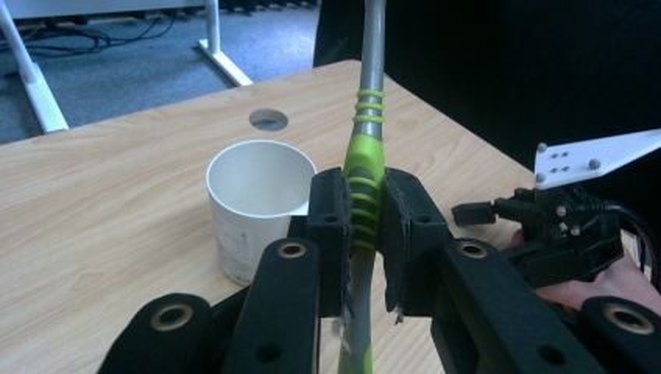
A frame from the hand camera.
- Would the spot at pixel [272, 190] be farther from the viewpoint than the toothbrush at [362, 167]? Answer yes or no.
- yes
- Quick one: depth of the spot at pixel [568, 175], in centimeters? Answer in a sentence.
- In camera coordinates, the spot at pixel [568, 175] has a depth of 23.6 cm.
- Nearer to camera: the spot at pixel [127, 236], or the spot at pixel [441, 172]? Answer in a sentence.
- Of the spot at pixel [127, 236] and the spot at pixel [441, 172], the lower depth value goes to the spot at pixel [127, 236].
